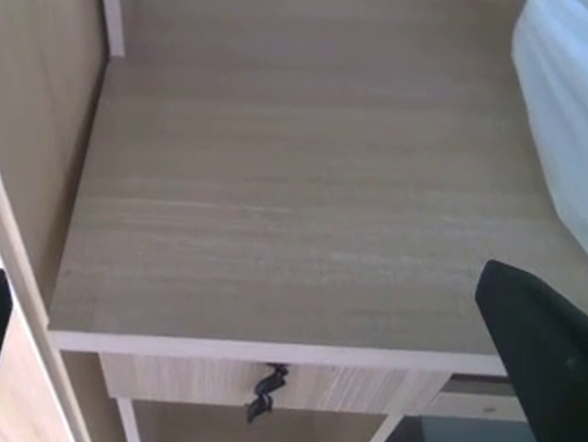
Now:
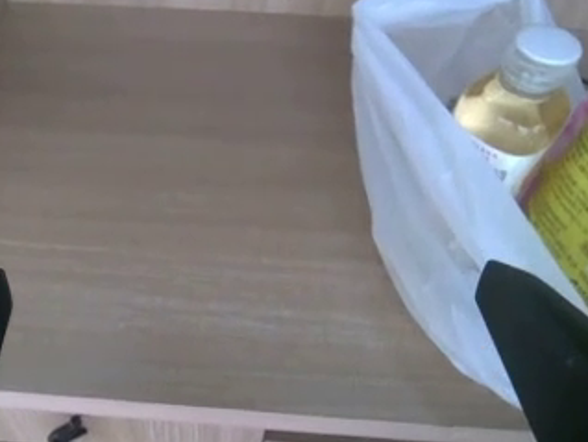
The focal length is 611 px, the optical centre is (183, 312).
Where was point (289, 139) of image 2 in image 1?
[439, 108]
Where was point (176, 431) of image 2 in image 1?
[355, 385]
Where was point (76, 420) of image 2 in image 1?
[281, 369]
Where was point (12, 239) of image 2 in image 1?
[197, 202]
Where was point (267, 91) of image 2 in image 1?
[408, 64]
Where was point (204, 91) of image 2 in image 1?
[348, 64]
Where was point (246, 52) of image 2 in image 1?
[380, 27]
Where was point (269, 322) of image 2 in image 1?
[460, 276]
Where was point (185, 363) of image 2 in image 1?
[391, 313]
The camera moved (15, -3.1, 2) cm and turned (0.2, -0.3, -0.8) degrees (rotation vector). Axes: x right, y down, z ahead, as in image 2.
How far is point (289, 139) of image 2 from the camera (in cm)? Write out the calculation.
In image 1: (439, 108)
Lens distortion: small
Corrected for the turn = (439, 108) rotated by (-0.2, 0.3, 0.8) degrees = (445, 114)
Disparity in x = 445 - 289 = 156 px
Pixels from centre = 445 - 183 = 262 px
Depth = (focal length * move right - pixels from centre * move ahead) / disparity = (611 * 15 - 262 * 2) / 156 = (9165 - 524) / 156 = 8641 / 156 = 55.4 cm
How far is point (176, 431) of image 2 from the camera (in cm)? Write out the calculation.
In image 1: (355, 385)
Lens distortion: small
Corrected for the turn = (355, 385) rotated by (-0.2, 0.3, 0.8) degrees = (357, 390)
Disparity in x = 357 - 176 = 181 px
Pixels from centre = 357 - 183 = 174 px
Depth = (focal length * move right - pixels from centre * move ahead) / disparity = (611 * 15 - 174 * 2) / 181 = (9165 - 348) / 181 = 8817 / 181 = 48.7 cm
